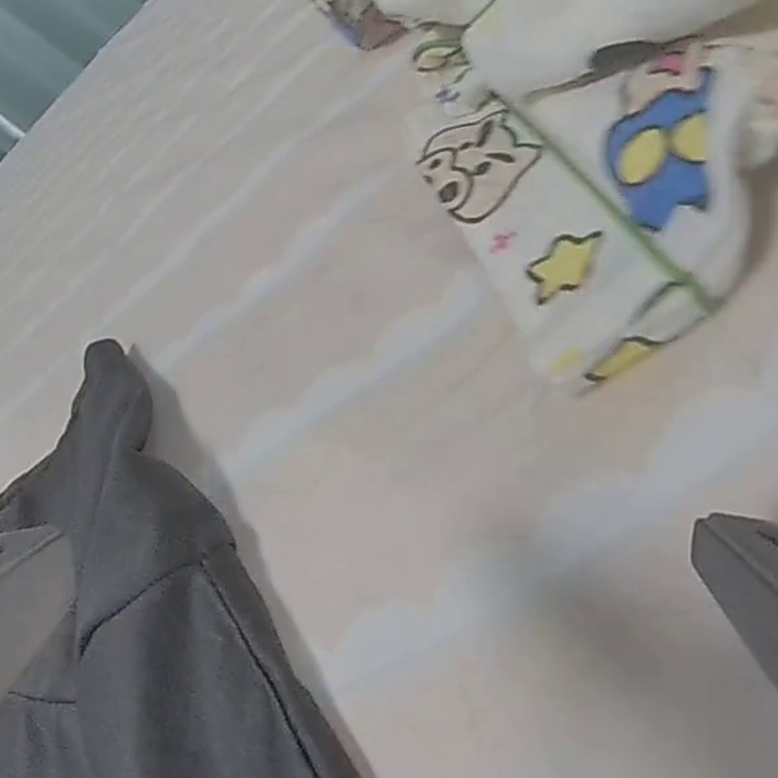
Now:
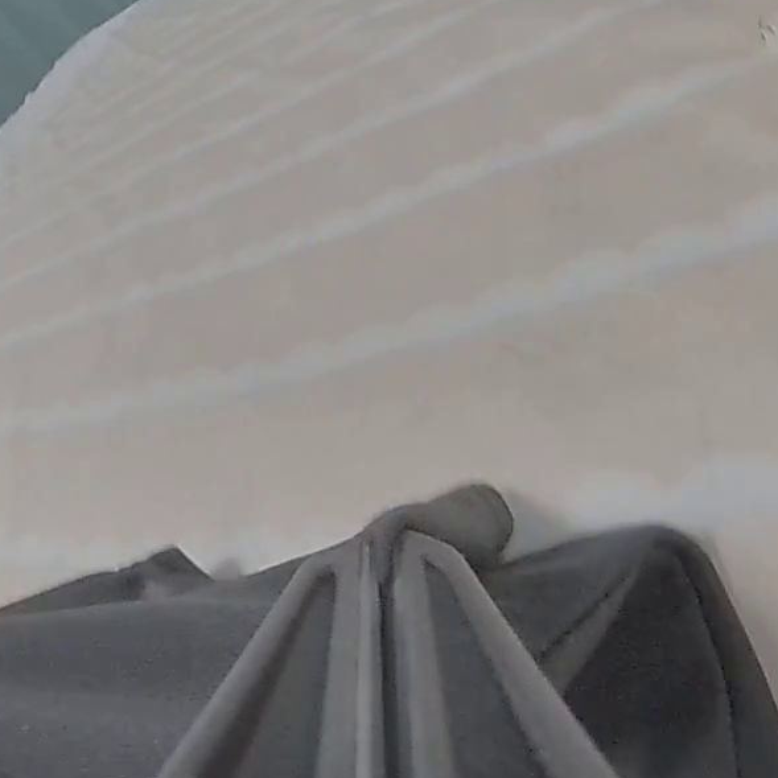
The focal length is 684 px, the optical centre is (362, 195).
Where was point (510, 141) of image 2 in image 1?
[214, 305]
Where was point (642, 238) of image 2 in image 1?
[305, 387]
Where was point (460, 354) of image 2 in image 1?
hidden
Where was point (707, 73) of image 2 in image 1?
[361, 191]
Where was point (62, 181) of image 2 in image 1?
out of view
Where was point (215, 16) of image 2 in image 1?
[20, 209]
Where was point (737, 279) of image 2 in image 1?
[377, 414]
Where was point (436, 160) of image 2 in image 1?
[163, 337]
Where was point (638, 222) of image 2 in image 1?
[303, 370]
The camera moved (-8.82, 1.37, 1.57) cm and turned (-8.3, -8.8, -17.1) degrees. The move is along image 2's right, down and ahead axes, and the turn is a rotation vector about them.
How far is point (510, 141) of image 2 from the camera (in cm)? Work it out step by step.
Same point in image 1: (214, 305)
Lens distortion: small
Corrected for the turn = (214, 305) rotated by (8.3, 8.8, 17.1) degrees = (310, 173)
Disparity in x = 310 - 510 = -200 px
Pixels from centre = 310 - 362 = -52 px
Depth = (focal length * move right - pixels from centre * move ahead) / disparity = (684 * (-8.82) - (-52) * 1.57) / (-200) = (-6032.88 - (-81.64)) / (-200) = -5951.24 / (-200) = 29.8 cm
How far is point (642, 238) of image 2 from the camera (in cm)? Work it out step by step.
Same point in image 1: (305, 387)
Lens distortion: too large to triangulate
Depth by eye ≈ 21.2 cm
